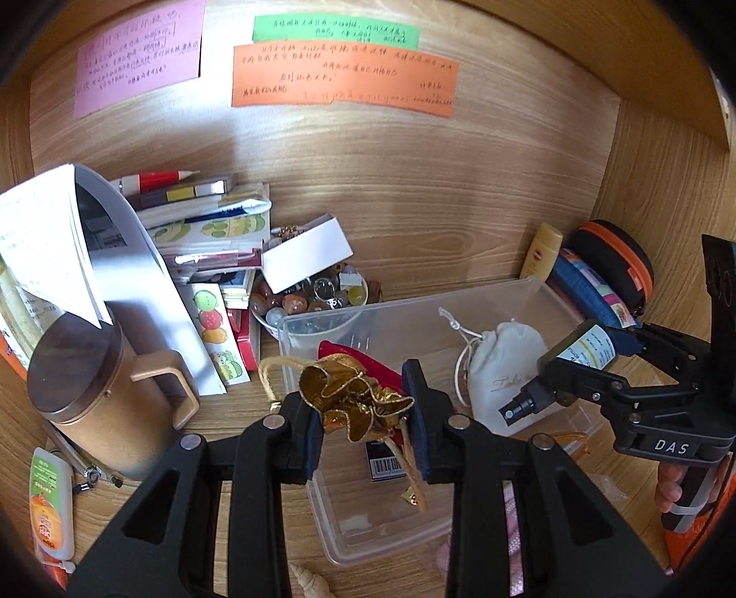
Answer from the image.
### Figure out whether the point at (502, 127) or the point at (574, 400) is nearer the camera.
The point at (574, 400)

### Work out how far the point at (493, 210) is from the point at (574, 400).
About 25.6 cm

### Which of these is closer to the viewer: the point at (362, 284) or the point at (482, 403)?
The point at (482, 403)

### How far is the point at (562, 297) from where the picture was taken?
About 34.3 cm

### Which is at less depth: the point at (344, 144) or the point at (493, 210)?
The point at (344, 144)

